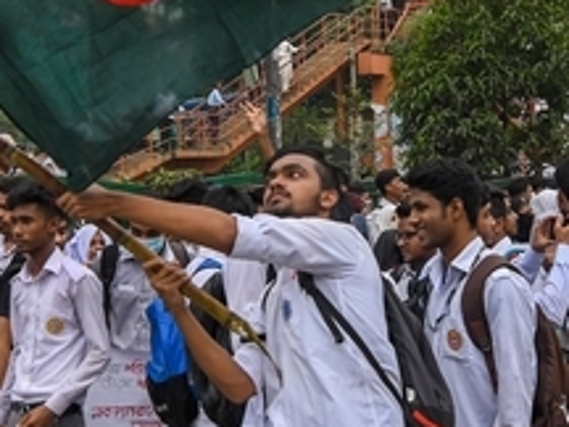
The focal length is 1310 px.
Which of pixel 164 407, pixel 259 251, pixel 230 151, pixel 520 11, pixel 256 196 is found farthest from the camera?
pixel 230 151

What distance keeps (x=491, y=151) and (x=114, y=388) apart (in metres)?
11.1

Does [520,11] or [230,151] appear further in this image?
[230,151]

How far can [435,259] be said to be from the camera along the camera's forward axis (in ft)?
15.5

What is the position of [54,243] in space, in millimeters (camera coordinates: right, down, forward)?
(-945, 126, 5333)

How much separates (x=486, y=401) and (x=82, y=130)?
79.2 inches

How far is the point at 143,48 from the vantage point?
10.6 ft

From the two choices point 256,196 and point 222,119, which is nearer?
point 256,196

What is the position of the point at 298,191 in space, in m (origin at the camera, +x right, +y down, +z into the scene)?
(0.04, -0.06, 3.58)

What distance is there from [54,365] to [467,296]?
1.74 m

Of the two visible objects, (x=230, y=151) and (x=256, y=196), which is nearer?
(x=256, y=196)

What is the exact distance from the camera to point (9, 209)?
5207mm

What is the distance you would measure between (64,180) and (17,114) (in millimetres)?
201

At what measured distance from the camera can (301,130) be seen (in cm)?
2468

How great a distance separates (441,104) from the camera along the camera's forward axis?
16617 mm

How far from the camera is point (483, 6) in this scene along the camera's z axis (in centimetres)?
1629

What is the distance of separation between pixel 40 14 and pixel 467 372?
6.81 ft

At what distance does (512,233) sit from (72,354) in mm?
5140

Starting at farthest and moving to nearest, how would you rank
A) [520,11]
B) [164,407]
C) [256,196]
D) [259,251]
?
[520,11] > [256,196] > [164,407] > [259,251]

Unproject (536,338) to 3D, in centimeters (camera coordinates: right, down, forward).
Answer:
(84, 42, 459)

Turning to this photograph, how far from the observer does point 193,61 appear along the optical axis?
323 cm

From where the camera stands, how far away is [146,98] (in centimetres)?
315

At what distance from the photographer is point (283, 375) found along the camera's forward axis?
3.59 m
